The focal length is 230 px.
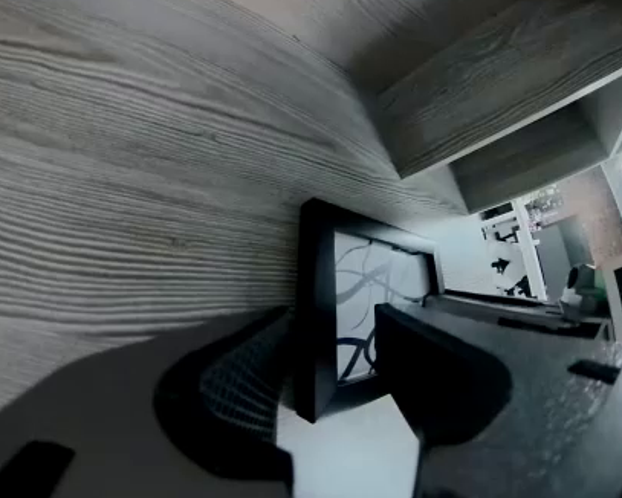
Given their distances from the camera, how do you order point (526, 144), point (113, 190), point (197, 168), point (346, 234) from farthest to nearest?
1. point (526, 144)
2. point (346, 234)
3. point (197, 168)
4. point (113, 190)

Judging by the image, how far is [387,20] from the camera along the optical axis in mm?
142

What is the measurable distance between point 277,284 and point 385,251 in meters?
0.072

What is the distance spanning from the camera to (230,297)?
95mm

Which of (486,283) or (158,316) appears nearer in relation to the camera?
(158,316)

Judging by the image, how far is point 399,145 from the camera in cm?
20.8

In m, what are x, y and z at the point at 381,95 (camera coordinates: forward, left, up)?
(0.221, -0.082, 0.177)

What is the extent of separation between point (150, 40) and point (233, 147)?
81mm

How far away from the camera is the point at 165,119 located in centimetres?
8.5

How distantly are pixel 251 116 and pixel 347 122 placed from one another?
0.098 m

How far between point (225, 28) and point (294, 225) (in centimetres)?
15.0

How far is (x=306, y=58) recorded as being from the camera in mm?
162

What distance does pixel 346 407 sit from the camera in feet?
0.369

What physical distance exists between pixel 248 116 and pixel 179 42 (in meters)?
0.064

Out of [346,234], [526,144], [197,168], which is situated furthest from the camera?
[526,144]

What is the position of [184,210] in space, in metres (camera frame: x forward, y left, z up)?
(0.088, 0.052, 0.014)

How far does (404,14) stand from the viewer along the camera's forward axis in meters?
0.134

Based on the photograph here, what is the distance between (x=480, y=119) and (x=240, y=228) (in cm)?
19.9

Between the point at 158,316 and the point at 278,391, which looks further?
the point at 278,391

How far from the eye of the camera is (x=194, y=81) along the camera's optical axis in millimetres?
96

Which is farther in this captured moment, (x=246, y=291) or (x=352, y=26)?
(x=352, y=26)

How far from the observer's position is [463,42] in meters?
0.135

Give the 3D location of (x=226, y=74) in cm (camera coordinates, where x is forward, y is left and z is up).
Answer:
(10.9, 5.3, 10.2)
